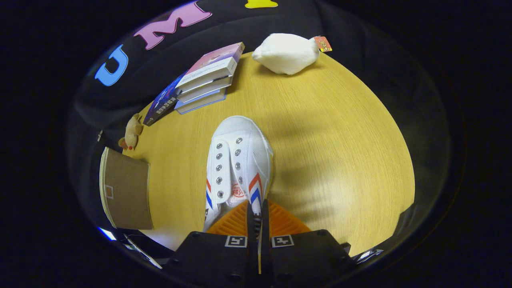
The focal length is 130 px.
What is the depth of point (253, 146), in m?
0.148
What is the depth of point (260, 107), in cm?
26.3
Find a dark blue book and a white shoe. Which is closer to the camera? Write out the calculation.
Dark blue book: at (164, 103), depth ~ 32.2 cm
White shoe: at (241, 154), depth ~ 14.7 cm
Comparison: 14.7 < 32.2
Answer: white shoe
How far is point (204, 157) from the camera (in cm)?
25.2
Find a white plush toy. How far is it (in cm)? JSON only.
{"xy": [287, 52], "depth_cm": 20.0}
